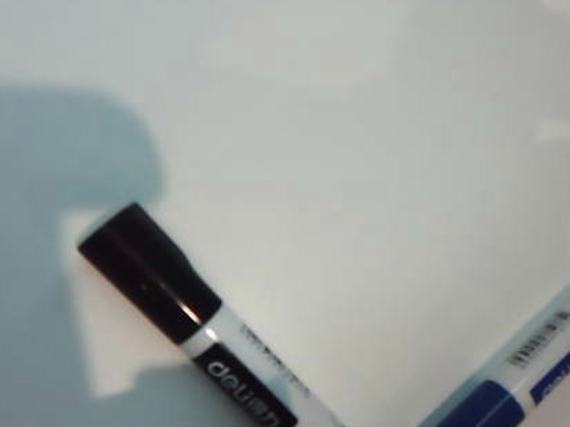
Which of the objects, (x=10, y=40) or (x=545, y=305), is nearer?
(x=10, y=40)

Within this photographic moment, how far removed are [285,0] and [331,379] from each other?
10.0 centimetres

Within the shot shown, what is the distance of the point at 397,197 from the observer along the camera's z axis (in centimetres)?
17.1

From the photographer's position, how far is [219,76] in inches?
6.33

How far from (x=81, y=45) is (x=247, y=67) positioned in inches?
1.51

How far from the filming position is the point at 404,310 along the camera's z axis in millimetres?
168

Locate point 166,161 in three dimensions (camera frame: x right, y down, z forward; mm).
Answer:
(-28, -12, 155)

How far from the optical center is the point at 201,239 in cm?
15.6

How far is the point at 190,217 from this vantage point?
0.511 ft

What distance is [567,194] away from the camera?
0.612 feet

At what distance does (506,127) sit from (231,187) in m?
0.09

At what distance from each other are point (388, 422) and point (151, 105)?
0.10 metres

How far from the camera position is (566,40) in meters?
0.19

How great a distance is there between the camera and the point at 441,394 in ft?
0.55

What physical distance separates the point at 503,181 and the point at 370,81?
1.96 inches

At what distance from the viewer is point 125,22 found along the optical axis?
0.512 feet

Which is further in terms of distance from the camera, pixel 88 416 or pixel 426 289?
pixel 426 289

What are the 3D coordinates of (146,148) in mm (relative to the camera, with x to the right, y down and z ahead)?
(-33, -15, 154)

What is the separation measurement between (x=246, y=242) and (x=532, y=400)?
8.8 cm

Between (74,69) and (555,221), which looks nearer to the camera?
(74,69)

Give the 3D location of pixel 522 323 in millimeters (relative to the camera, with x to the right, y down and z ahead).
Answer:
(71, 33, 178)
